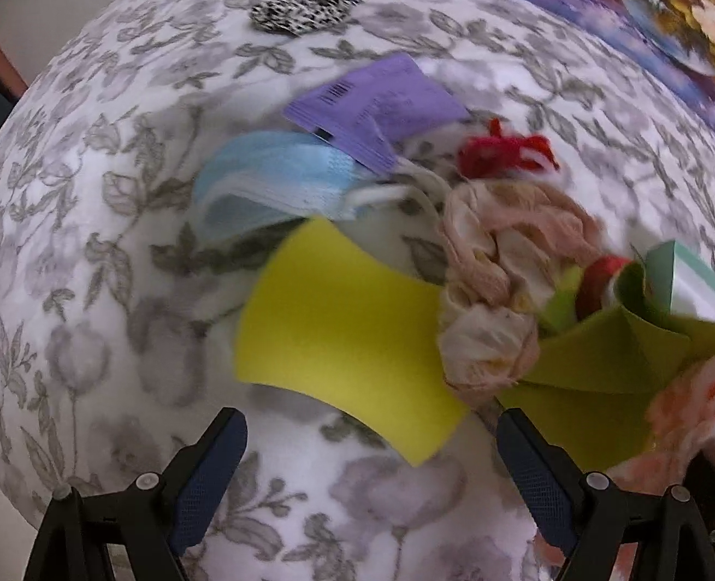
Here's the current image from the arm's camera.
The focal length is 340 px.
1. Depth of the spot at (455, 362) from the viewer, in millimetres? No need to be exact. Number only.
107
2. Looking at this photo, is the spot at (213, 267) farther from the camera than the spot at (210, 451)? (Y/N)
Y
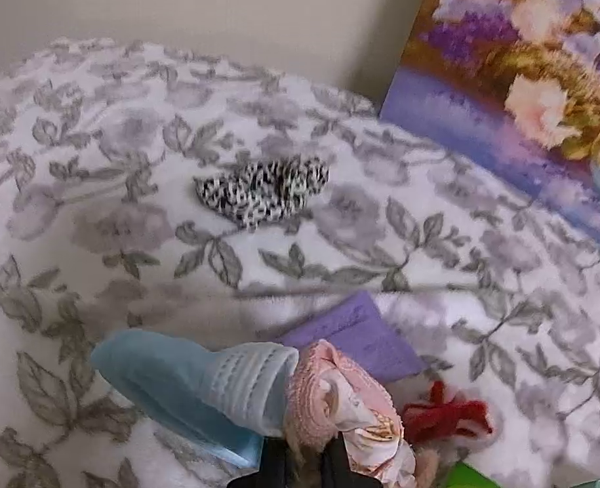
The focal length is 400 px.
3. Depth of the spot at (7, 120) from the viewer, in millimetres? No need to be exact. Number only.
351
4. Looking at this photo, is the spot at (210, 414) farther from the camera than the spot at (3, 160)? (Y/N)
N
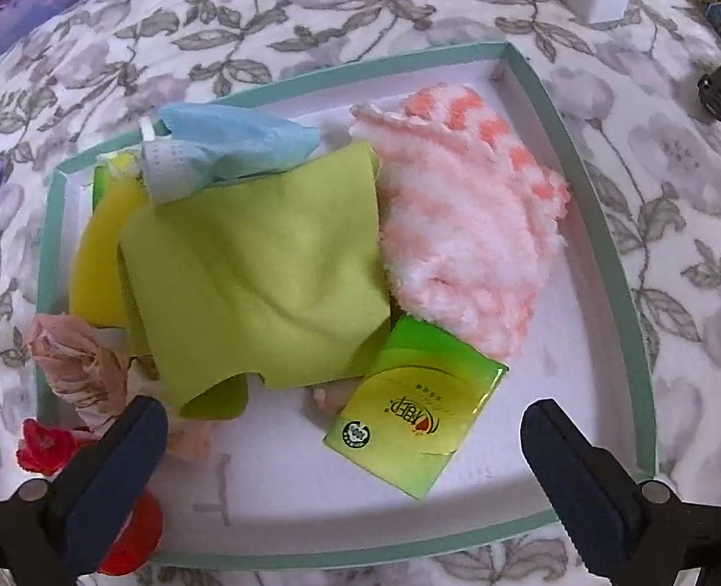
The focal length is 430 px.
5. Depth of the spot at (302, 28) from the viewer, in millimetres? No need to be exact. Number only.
256
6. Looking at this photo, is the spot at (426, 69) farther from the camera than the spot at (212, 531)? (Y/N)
Y
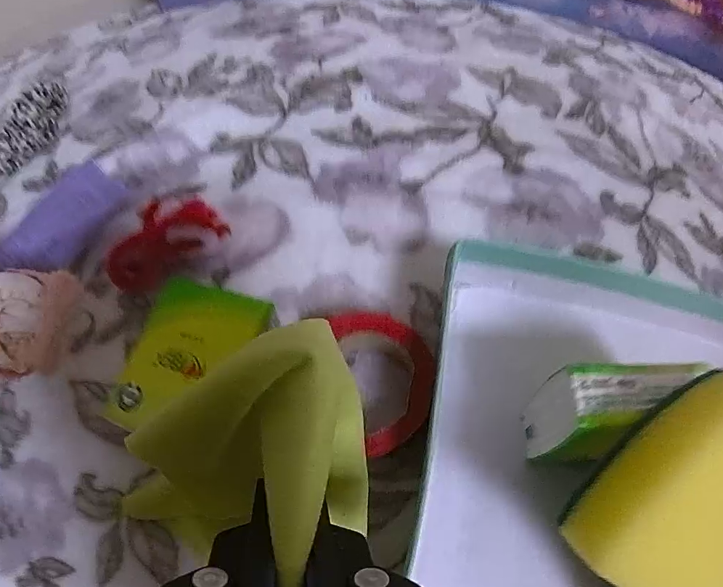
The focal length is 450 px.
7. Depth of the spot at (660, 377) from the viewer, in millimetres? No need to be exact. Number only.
120
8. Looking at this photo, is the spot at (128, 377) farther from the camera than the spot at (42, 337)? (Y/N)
Y
